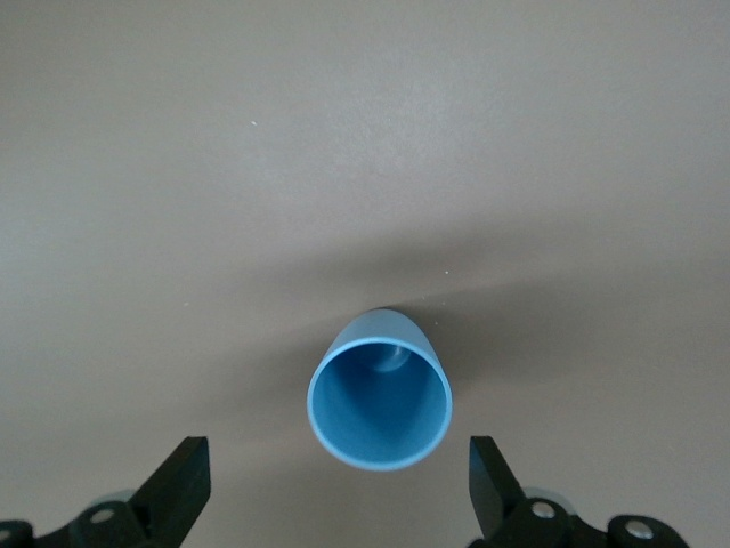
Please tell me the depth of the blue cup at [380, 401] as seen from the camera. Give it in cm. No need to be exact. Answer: The range from the camera to the blue cup at [380, 401] is 32 centimeters.
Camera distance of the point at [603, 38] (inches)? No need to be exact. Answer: The z-distance from the camera to the point at [603, 38] is 12 inches.
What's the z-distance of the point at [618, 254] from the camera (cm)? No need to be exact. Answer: In this image, the depth of the point at [618, 254] is roughly 33 centimeters.
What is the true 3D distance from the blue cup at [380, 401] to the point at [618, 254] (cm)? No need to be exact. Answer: The Euclidean distance from the blue cup at [380, 401] to the point at [618, 254] measures 21 centimeters.
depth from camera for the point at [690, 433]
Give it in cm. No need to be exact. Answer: Along the camera's viewing axis, the point at [690, 433] is 35 centimeters out.
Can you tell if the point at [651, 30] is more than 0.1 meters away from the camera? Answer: yep
